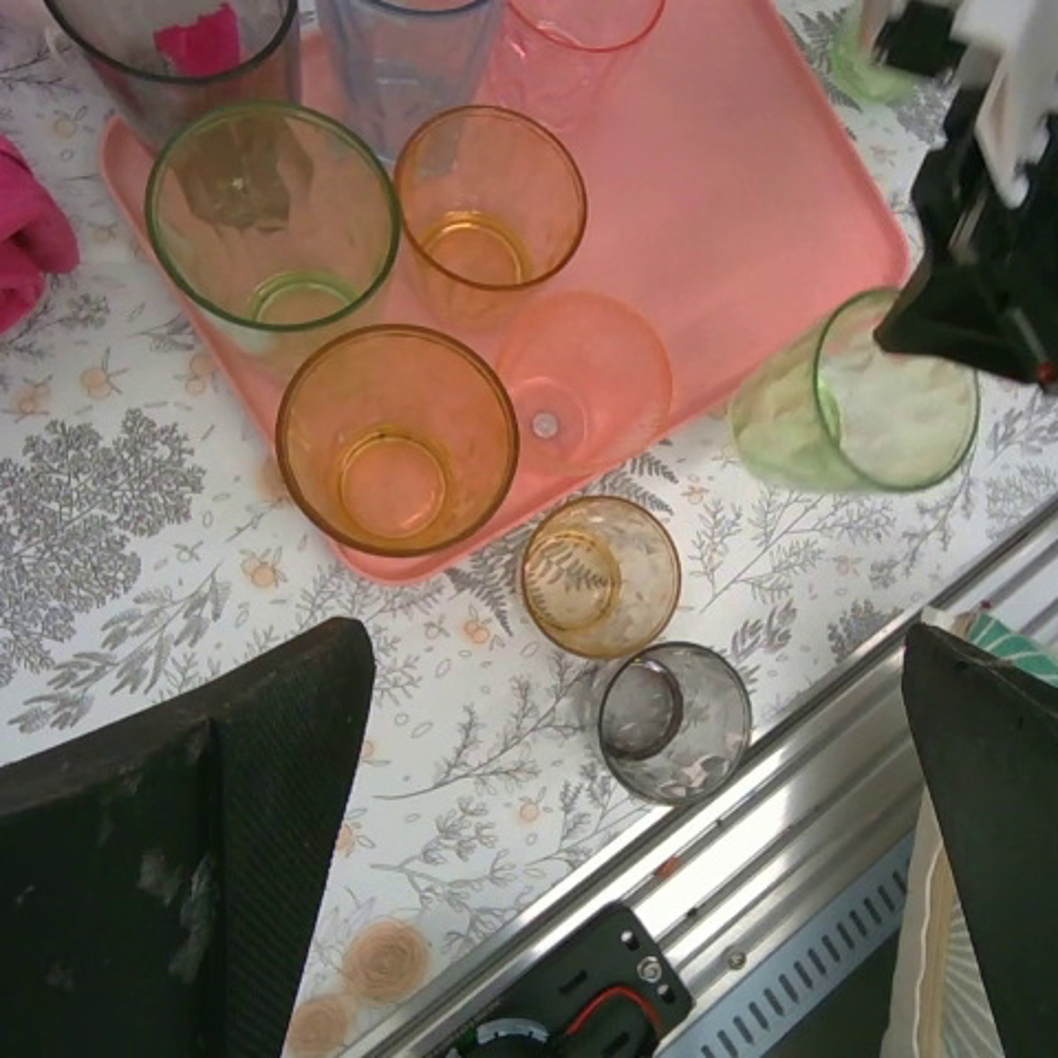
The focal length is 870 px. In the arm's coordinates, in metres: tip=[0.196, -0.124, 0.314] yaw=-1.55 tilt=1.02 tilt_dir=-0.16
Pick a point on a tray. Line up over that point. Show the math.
Tray: at (739, 214)
Spot straight below the gripper: (476, 637)
Error right in the picture: about 0.147 m
Error up in the picture: about 0.246 m
Picture right, in the arm's axes = (cos(yaw), sin(yaw)) = (cos(-1.55), sin(-1.55)) = (0.021, -1.000)
Picture up, in the arm's axes = (-sin(yaw), cos(yaw)) = (1.000, 0.021)
Move = error right * picture right + error up * picture up = 0.147 * (0.021, -1.000) + 0.246 * (1.000, 0.021) = (0.249, -0.142) m
Goal = tip + move = (0.196, -0.124) + (0.249, -0.142) = (0.445, -0.266) m
Length of the move = sqrt(0.249^2 + (-0.142)^2) = 0.287 m
Lined up to begin with (within 0.02 m)? 0.287 >= 0.02, so no
